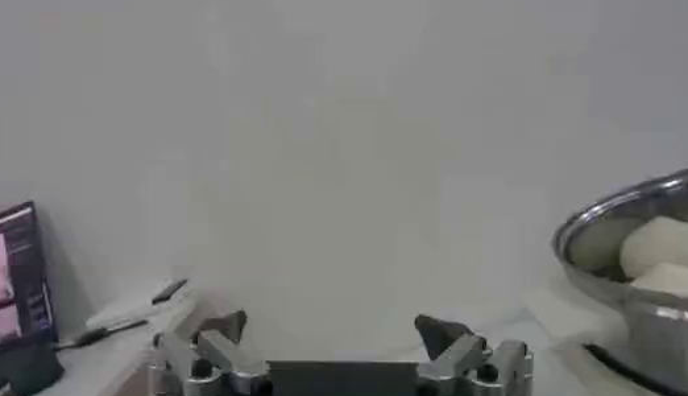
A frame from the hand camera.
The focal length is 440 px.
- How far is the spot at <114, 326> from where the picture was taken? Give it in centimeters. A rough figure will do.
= 67
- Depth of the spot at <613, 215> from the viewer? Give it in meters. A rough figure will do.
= 0.45
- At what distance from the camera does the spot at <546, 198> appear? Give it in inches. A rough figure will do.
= 28
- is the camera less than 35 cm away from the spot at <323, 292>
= no
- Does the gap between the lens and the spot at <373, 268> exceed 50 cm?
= yes
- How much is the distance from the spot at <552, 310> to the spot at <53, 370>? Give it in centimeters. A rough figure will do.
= 59
